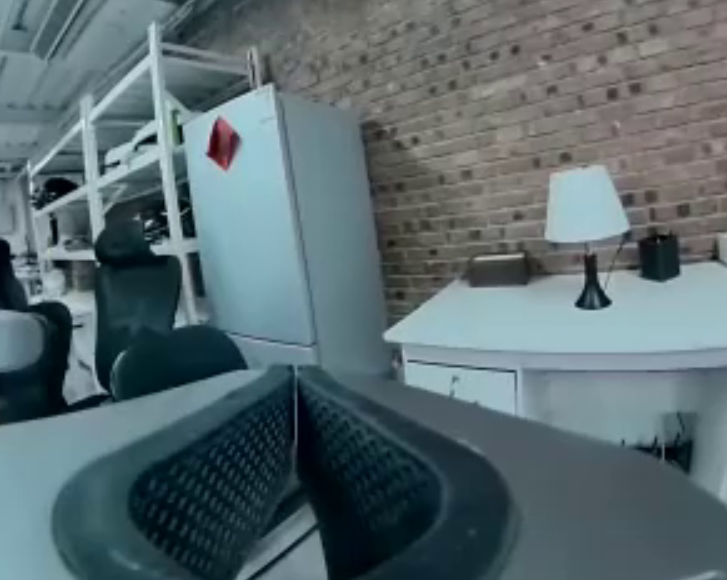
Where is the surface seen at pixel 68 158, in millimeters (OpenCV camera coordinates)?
(-2482, -986, 2441)

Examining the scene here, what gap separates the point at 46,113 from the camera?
323.4 cm

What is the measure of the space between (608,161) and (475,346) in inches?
31.94

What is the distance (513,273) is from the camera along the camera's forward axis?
131.6cm

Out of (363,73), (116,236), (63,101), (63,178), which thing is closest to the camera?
(116,236)

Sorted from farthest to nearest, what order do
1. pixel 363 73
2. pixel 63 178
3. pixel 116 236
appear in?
1. pixel 63 178
2. pixel 363 73
3. pixel 116 236

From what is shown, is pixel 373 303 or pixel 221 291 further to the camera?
pixel 373 303

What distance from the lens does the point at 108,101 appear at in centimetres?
150.5

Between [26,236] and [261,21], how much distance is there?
5.23m

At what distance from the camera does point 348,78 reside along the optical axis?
1517mm

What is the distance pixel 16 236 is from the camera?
163.47 inches

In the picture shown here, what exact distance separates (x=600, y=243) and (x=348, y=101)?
1.17 metres

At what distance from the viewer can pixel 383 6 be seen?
1.33m

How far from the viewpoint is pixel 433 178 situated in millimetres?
1482

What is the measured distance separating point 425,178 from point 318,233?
1.781 ft

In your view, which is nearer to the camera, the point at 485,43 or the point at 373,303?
the point at 485,43

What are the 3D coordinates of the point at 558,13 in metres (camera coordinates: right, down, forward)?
(0.741, -0.909, 1.056)

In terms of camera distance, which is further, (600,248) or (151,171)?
(151,171)

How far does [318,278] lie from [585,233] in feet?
2.59

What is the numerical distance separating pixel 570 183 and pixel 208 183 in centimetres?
116.3

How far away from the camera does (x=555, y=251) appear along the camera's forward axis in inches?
52.81

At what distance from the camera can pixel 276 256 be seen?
1194mm

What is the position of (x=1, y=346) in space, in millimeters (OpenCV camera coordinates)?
(-162, 38, 131)
